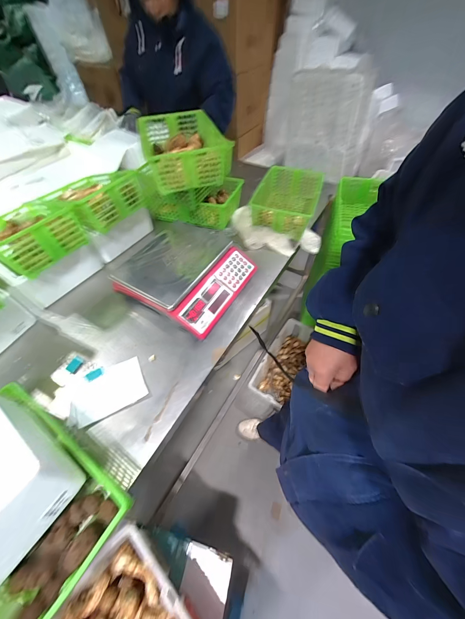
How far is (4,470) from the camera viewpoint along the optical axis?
12.96 inches

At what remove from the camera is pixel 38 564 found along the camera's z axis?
0.38m

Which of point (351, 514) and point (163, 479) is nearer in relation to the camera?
point (351, 514)

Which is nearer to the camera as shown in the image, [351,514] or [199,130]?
[351,514]

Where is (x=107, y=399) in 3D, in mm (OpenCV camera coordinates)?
(-285, 205, 550)

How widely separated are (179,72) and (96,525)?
1457 millimetres

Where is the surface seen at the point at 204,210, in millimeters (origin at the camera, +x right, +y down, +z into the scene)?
(-98, -352, 857)

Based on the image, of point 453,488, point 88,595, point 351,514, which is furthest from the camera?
point 88,595

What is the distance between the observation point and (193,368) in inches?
23.76

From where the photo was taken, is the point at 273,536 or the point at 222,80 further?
the point at 273,536

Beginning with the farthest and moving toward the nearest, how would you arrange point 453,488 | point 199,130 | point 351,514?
point 199,130, point 351,514, point 453,488

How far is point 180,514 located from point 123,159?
150.7cm

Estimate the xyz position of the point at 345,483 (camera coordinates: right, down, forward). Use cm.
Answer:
(14.3, 22.0, 30.4)

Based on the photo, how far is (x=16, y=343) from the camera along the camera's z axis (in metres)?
0.63

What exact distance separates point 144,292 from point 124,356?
17.3 centimetres

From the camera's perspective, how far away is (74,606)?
50.9 cm

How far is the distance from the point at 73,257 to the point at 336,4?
1934 mm

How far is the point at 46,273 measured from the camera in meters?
0.64

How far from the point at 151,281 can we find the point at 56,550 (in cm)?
52.9

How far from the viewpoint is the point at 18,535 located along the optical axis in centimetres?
33.0

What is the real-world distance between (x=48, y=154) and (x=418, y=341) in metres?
1.45

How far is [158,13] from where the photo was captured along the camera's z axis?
35.21 inches

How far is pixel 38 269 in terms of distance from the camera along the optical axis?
1.953 ft
